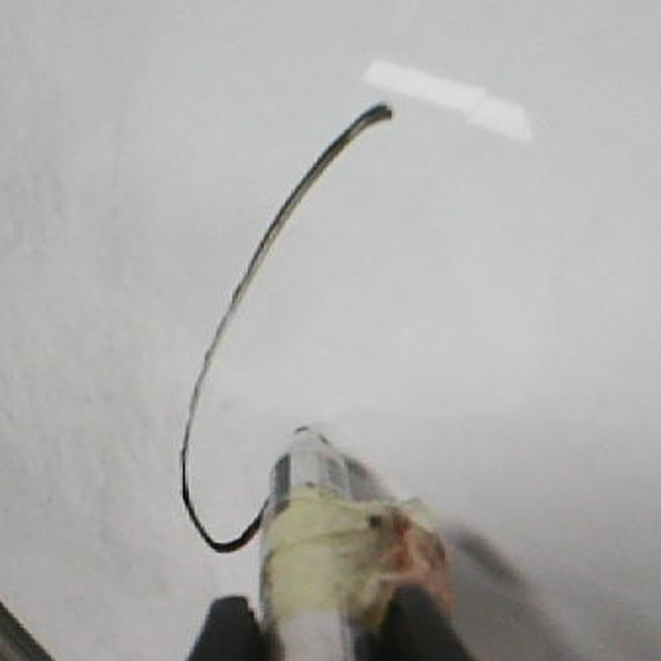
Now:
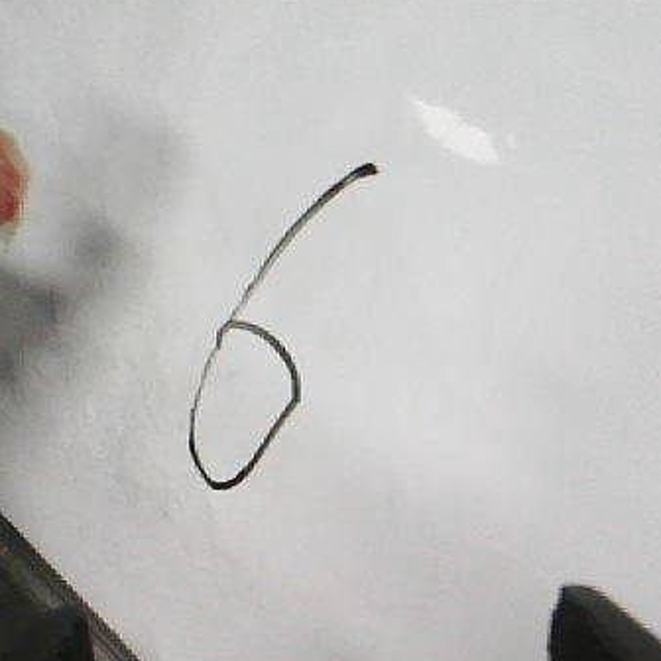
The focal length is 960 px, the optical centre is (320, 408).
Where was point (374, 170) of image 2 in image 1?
[388, 113]
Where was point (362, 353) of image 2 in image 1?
[391, 368]
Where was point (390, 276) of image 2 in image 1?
[421, 261]
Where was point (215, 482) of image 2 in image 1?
[217, 543]
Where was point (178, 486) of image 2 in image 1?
[173, 548]
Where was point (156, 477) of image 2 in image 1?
[147, 536]
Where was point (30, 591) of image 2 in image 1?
out of view
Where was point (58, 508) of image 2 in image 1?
[40, 575]
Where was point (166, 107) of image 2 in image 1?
[118, 68]
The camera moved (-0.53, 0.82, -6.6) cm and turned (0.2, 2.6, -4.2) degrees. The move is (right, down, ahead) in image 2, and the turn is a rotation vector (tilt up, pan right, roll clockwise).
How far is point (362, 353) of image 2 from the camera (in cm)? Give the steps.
Same point in image 1: (391, 368)
Lens distortion: small
Without the rotation = (391, 368) rotated by (-0.2, -2.6, 4.2) degrees = (350, 375)
Parallax in y = 375 - 353 = 22 px
Pixels from centre = 375 - 408 = -33 px
Depth = (focal length * move down - pixels from centre * move ahead) / parallax = (960 * 0.82 - (-33) * (-6.6)) / 22 = (787.2 - 217.8) / 22 = 569.4 / 22 = 25.9 cm
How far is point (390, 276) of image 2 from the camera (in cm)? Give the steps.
Same point in image 1: (421, 261)
Lens distortion: small
Without the rotation = (421, 261) rotated by (-0.2, -2.6, 4.2) degrees = (387, 271)
Parallax in y = 271 - 276 = -5 px, too small to triangulate
Estimated depth ≈ 24.7 cm
